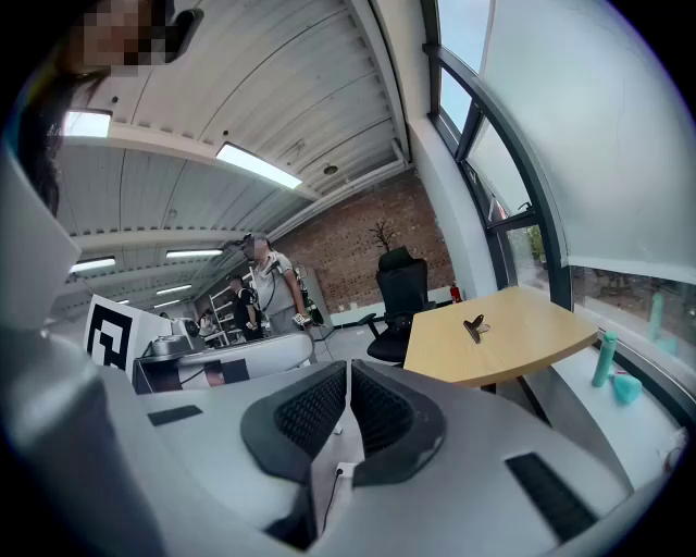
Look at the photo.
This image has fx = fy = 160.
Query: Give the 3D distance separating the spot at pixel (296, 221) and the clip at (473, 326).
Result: 11.4 ft.
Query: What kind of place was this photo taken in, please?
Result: An indoor office or workshop space
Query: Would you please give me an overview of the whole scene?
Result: The photo looks over a gripper with dark, textured jaws into a large room with a brick wall and long ceiling lights. On the right, a light wooden table with a dark clip on it stands near tall windows, and a teal bottle-like object is on the sill. A black office chair is behind the table, and people are standing further back on the left.
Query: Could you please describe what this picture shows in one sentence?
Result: A fisheye view past a gripper's jaws shows a bright room with a wooden-topped table holding a dark clip, an office chair, and several people in the background.
